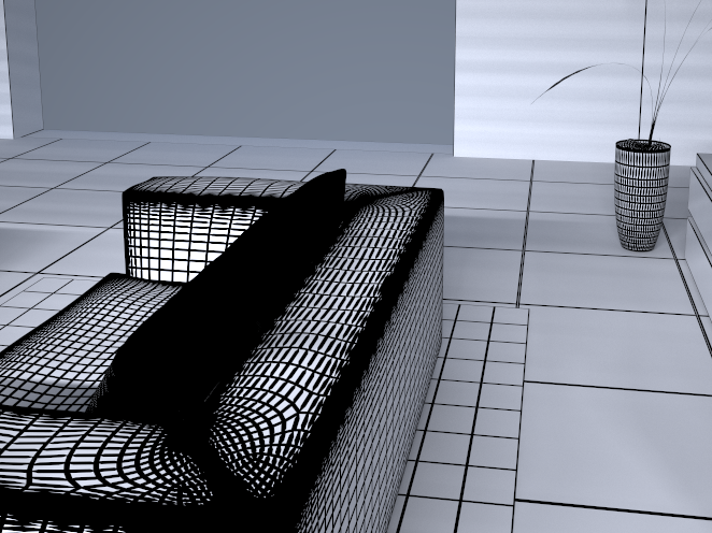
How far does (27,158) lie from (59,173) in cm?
49

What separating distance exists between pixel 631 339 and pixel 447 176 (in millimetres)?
2219

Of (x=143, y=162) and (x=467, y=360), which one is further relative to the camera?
(x=143, y=162)

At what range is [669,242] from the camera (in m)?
3.99

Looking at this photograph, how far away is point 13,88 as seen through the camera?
6.06 metres

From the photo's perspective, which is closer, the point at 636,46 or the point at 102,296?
the point at 102,296

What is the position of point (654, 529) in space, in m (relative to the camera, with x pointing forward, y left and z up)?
(2.10, -0.64, -0.56)

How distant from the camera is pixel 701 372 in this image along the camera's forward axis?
281 centimetres

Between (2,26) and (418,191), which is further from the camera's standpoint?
(2,26)

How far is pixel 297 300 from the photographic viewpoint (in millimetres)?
1862

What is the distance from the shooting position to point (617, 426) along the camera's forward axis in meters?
2.52

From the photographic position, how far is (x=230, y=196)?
261cm

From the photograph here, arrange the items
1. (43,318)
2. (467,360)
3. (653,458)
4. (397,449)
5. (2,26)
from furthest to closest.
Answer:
(2,26), (43,318), (467,360), (653,458), (397,449)

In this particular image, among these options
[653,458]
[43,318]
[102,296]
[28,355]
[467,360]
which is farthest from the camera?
[43,318]

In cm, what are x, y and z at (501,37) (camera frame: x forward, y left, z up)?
(530, -84, 131)

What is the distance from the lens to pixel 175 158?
5.57m

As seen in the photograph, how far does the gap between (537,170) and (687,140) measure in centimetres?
89

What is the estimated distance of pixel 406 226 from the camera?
2317mm

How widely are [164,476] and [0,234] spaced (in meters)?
3.18

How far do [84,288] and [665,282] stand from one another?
2.13 m

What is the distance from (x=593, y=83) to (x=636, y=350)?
8.88 feet

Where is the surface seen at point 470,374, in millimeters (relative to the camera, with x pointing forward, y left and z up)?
(2807, -334, -309)

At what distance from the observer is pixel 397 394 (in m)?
1.99
